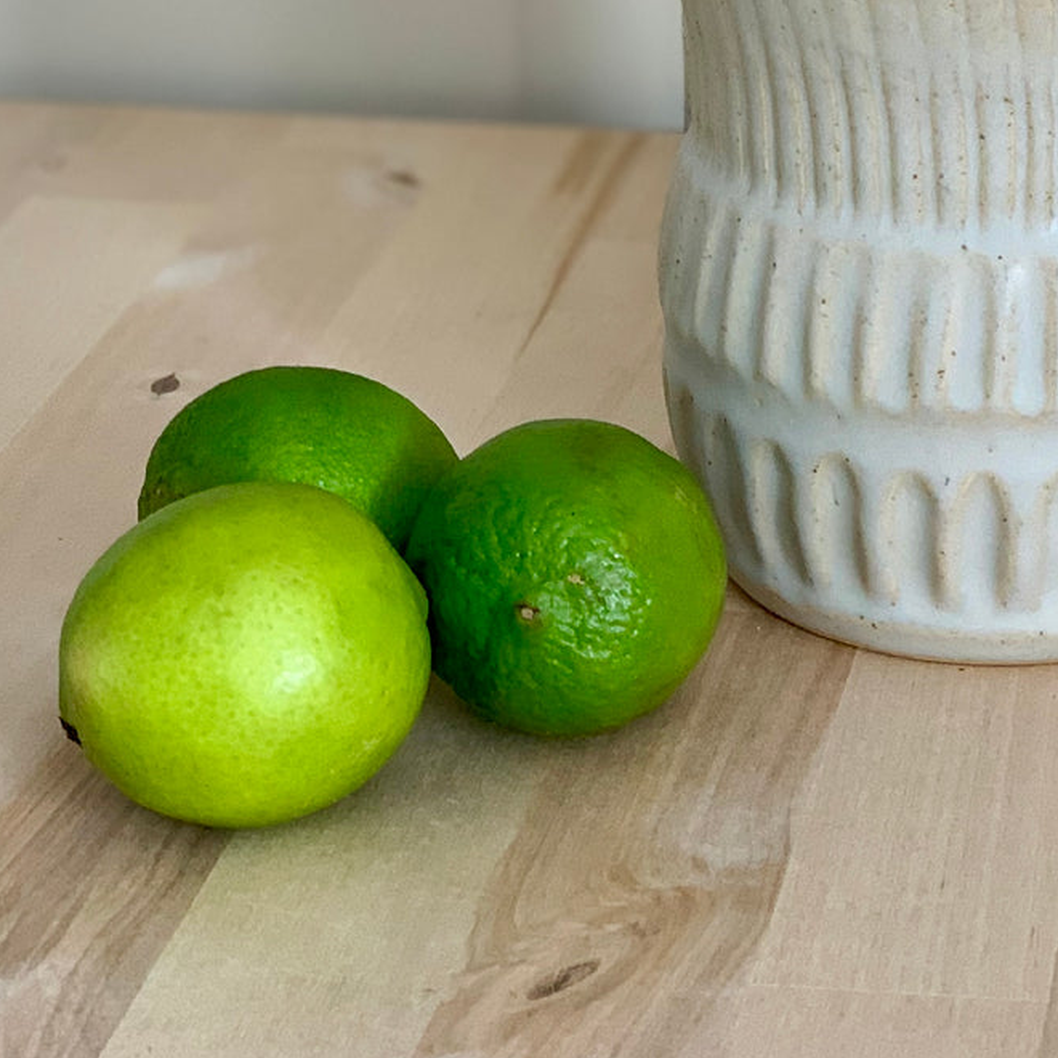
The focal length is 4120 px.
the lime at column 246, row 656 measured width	50 mm.
